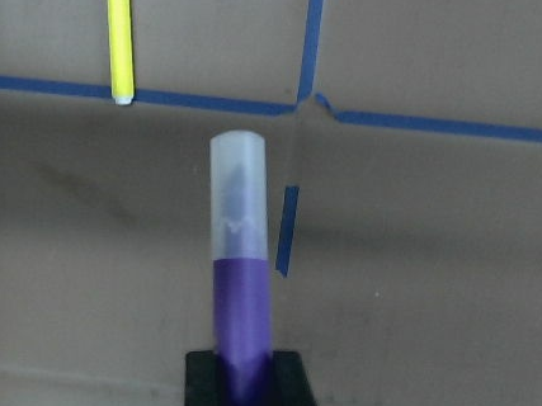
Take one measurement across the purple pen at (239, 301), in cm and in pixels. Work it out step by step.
Physical span ≈ 1.5 cm
Edge pixels: (215, 302), (269, 300)
Span in pixels = √((269 − 215)² + (302 − 300)²) = 54 px
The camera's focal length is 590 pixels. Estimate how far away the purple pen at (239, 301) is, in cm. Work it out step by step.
Depth = focal length × physical span ÷ span in pixels = 590 × 1.5 ÷ 54 = 16.4 cm
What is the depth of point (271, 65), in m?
0.418
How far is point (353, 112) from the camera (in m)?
0.423
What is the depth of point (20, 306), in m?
0.471
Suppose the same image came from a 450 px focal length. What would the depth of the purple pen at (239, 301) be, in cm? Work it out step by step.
Depth = focal length × physical span ÷ span in pixels = 450 × 1.5 ÷ 54 = 12.5 cm
